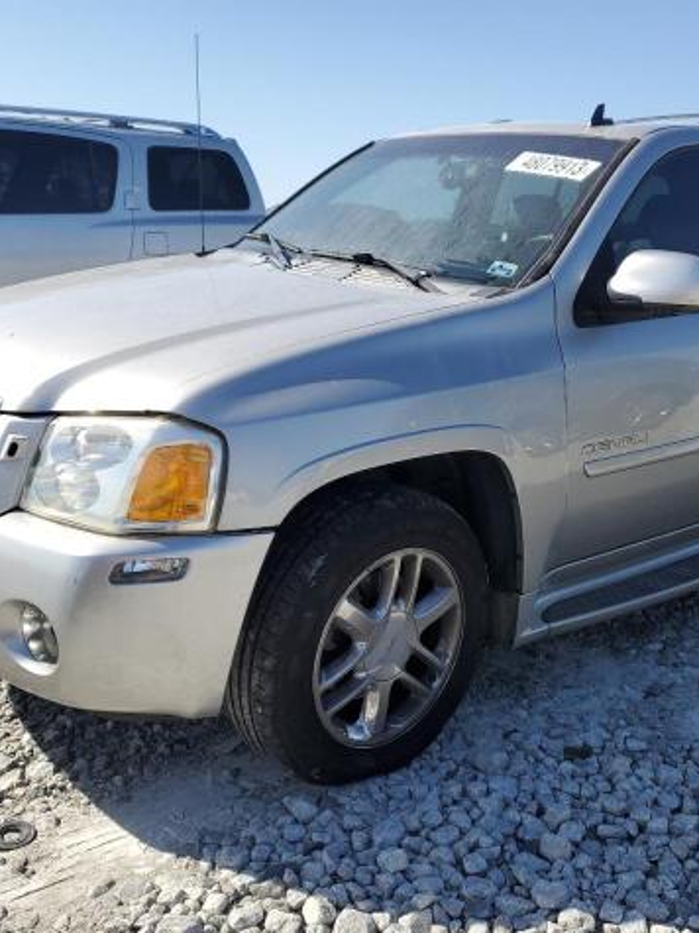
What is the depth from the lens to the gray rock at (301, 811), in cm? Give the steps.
Opposite edges: (284, 809), (320, 809)
True size parallel to the image plane ≈ 8.9 cm
Apparent size = 320 - 284 = 36 px
Focal length ≈ 1060 px
Depth = focal length · true size / apparent size = 1060 · 8.9 / 36 = 262.1 cm
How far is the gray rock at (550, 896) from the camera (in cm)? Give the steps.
Opposite edges: (531, 894), (570, 894)
True size parallel to the image plane ≈ 9.2 cm
Apparent size = 570 - 531 = 39 px
Depth = focal length · true size / apparent size = 1060 · 9.2 / 39 = 250.1 cm
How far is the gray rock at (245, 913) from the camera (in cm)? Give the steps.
Opposite edges: (227, 915), (264, 915)
True size parallel to the image plane ≈ 8.1 cm
Apparent size = 264 - 227 = 37 px
Depth = focal length · true size / apparent size = 1060 · 8.1 / 37 = 232.1 cm
